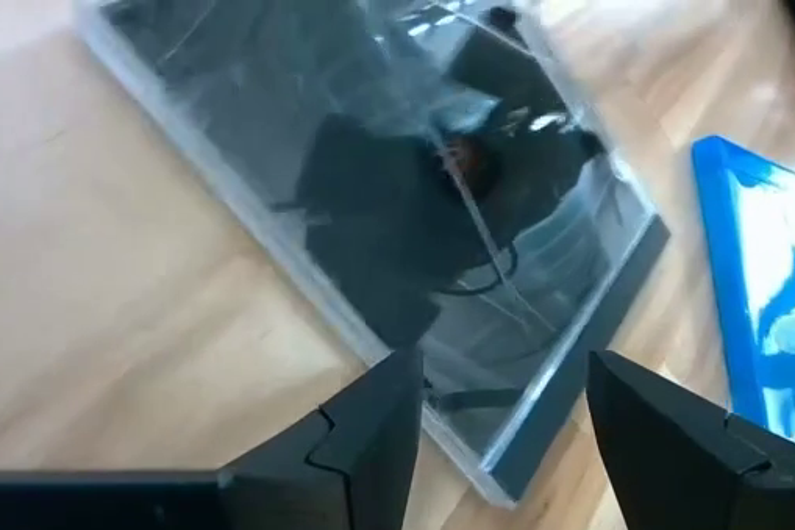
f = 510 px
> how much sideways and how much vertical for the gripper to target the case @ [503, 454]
0.0 cm left and 3.8 cm down to line up with the case @ [503, 454].
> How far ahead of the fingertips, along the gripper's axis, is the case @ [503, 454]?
2.2 cm ahead.
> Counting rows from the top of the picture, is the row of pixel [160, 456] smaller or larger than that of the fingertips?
The row number is larger for pixel [160, 456].
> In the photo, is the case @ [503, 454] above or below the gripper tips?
The case @ [503, 454] appears below the gripper tips in the photo.
